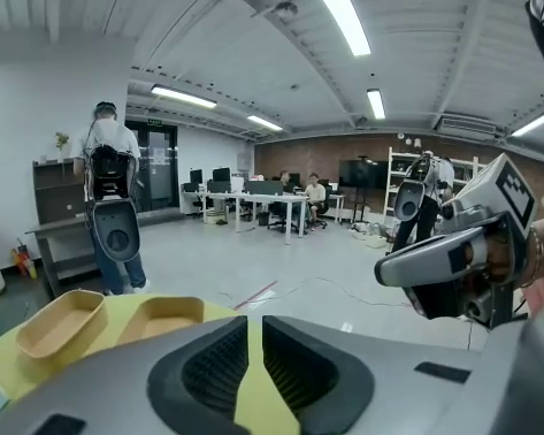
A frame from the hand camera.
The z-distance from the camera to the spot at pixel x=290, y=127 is 5.1 metres.
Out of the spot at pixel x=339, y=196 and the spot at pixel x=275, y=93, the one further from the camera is the spot at pixel x=339, y=196.
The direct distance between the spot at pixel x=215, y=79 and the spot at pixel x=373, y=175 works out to 4.0 metres.
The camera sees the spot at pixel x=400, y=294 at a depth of 1.4 metres.
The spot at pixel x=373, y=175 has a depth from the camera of 4.0 metres.
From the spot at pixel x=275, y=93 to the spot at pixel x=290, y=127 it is 2.0 metres.
